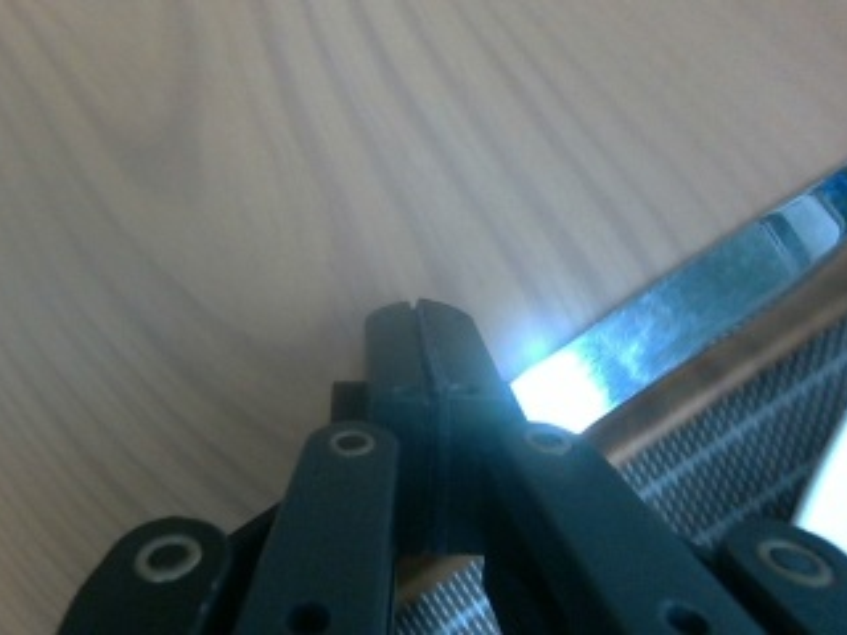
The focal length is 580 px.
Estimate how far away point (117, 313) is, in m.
0.117
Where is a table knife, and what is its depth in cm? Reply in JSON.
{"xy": [715, 292], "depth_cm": 10.9}
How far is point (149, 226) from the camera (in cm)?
11.9
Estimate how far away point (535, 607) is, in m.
0.060
